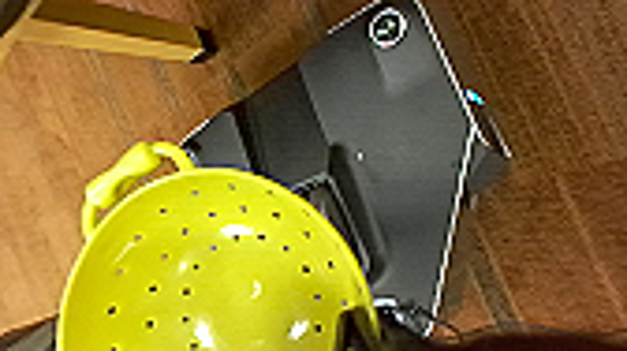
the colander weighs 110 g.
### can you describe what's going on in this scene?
a bright yellow-green colander sits in front of a dark, angular device or case with pale edges and a round white logo. they're over a brown wooden floor, and part of a wooden leg with a dark tip shows at the top left.

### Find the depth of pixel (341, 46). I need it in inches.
21.9

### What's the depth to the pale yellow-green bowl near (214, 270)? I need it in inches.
6.0

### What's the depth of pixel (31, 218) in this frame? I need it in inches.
78.5

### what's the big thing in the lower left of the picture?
it's a yellow-green colander with a handle on its side.

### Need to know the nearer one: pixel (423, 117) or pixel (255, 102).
pixel (423, 117)

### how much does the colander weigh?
110 g

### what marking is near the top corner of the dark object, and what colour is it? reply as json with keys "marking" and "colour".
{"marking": "round logo", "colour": "white"}

